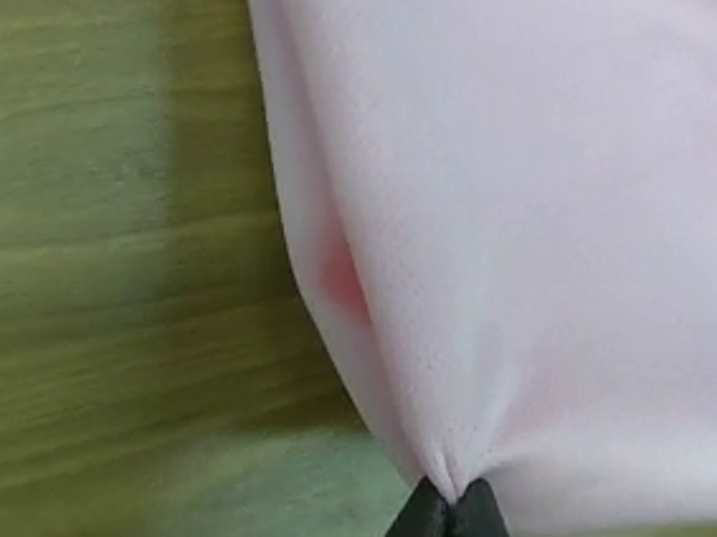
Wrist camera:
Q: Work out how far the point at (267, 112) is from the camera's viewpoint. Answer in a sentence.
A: It's roughly 0.204 m from the lens.
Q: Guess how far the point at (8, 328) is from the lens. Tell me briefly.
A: About 0.188 m from the camera.
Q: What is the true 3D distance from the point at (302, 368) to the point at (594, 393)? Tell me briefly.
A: Looks like 0.062 m.
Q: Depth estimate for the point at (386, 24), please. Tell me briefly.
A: Looks like 0.208 m.
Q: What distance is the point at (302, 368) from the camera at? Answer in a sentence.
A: It's roughly 0.209 m from the lens.
